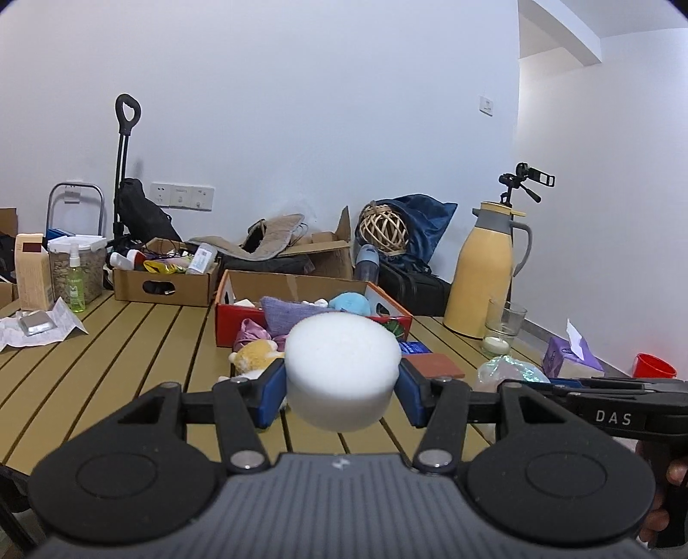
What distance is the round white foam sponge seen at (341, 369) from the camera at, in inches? 5.1 in
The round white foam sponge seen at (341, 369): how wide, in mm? 49 mm
